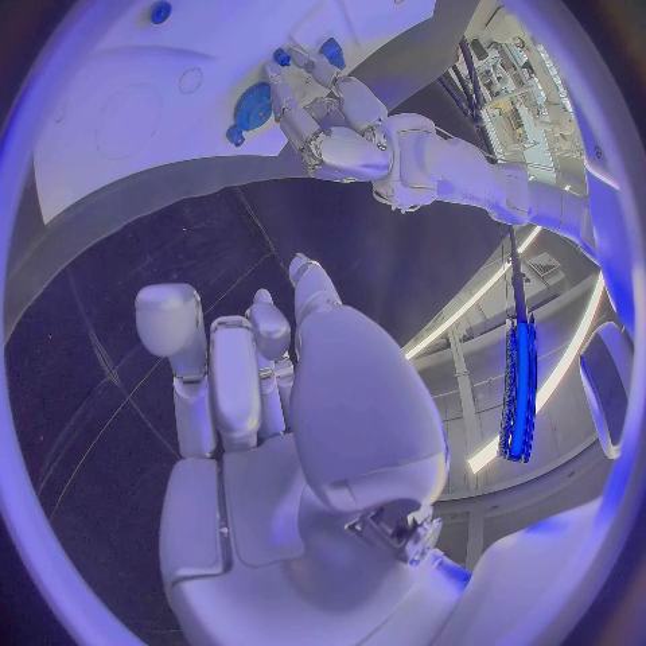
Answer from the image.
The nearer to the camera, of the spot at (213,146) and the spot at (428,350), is the spot at (213,146).
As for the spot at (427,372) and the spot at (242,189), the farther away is the spot at (427,372).
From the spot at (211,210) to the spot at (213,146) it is 0.641 m.
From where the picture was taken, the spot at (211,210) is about 0.684 m away.
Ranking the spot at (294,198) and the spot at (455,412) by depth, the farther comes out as the spot at (455,412).
